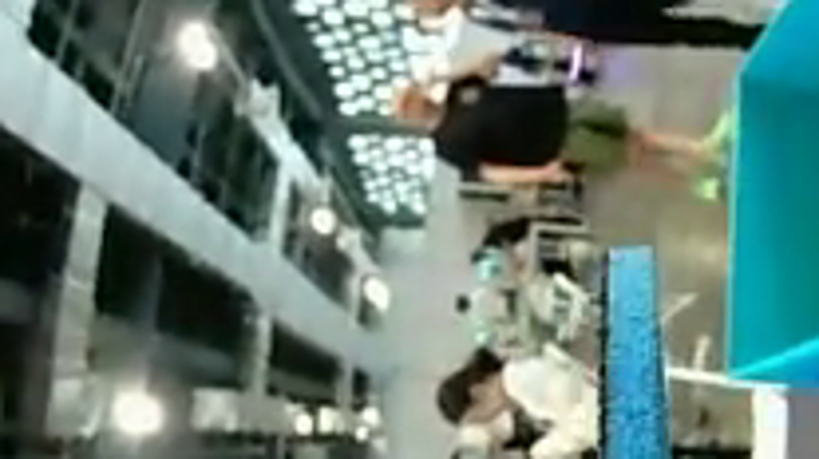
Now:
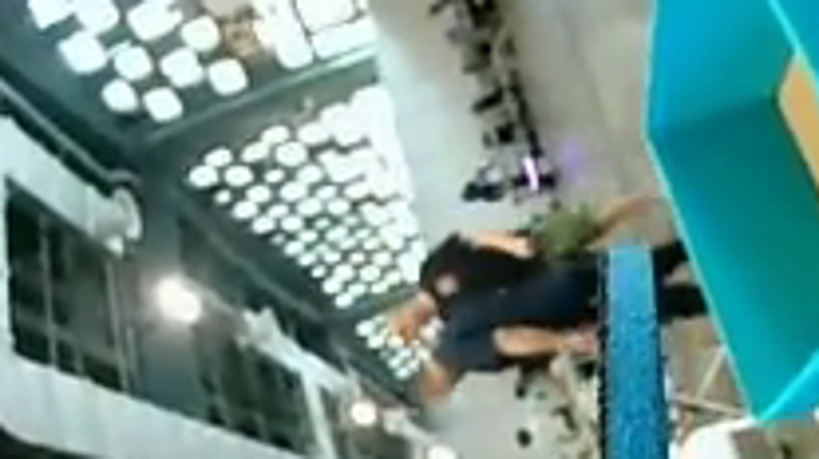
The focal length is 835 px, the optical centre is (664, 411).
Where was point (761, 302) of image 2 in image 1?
[779, 271]
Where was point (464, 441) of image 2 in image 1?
[404, 284]
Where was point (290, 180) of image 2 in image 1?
out of view
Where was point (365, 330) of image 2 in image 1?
[357, 144]
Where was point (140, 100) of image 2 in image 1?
out of view
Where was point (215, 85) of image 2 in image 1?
out of view
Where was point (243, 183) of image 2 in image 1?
out of view
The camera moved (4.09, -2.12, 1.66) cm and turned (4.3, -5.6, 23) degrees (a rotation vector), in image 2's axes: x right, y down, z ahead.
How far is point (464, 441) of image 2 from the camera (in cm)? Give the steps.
Same point in image 1: (404, 284)
Lens distortion: too large to triangulate
Estimated depth ~ 719.9 cm
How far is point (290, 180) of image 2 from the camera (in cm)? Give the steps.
Same point in image 1: out of view, so can't triangulate
Estimated depth ~ 696.0 cm
